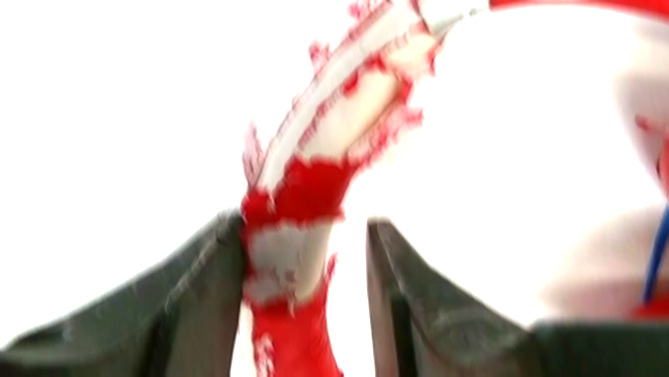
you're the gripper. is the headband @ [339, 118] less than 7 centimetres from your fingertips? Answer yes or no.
Yes.
